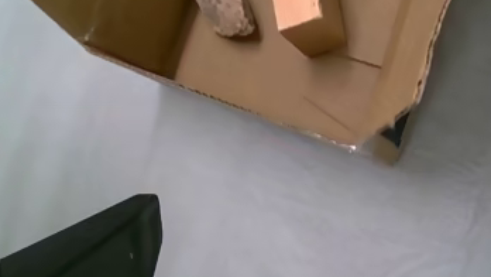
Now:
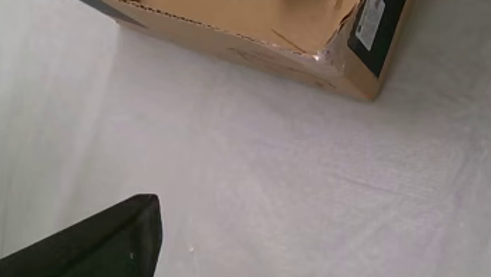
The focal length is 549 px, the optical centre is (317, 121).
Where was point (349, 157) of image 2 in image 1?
[372, 213]
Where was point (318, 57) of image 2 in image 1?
[354, 147]
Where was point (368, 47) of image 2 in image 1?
[392, 126]
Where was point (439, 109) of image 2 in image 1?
[451, 173]
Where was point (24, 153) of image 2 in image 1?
[75, 197]
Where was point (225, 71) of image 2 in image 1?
[259, 130]
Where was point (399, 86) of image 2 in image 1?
[417, 151]
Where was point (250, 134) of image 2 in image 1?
[283, 189]
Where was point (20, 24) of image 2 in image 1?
[67, 77]
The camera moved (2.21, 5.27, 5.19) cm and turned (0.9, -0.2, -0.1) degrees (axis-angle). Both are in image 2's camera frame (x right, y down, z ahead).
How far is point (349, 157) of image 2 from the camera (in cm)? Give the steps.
Same point in image 1: (372, 213)
Lens distortion: small
With the camera's turn undone = (372, 213) rotated by (-0.9, 0.2, 0.1) degrees = (374, 222)
Shift in y = 222 - 157 = 65 px
Pixels from centre = 222 - 121 = 101 px
Depth = (focal length * move down - pixels from centre * move ahead) / shift = (549 * 5.27 - 101 * 5.19) / 65 = (2893.23 - 524.19) / 65 = 2369.04 / 65 = 36.4 cm
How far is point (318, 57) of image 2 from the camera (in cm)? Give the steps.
Same point in image 1: (354, 147)
Lens distortion: small
With the camera's turn undone = (354, 147) rotated by (-0.9, 0.2, 0.1) degrees = (356, 156)
Shift in y = 156 - 57 = 99 px
Pixels from centre = 156 - 121 = 35 px
Depth = (focal length * move down - pixels from centre * move ahead) / shift = (549 * 5.27 - 35 * 5.19) / 99 = (2893.23 - 181.65) / 99 = 2711.58 / 99 = 27.4 cm
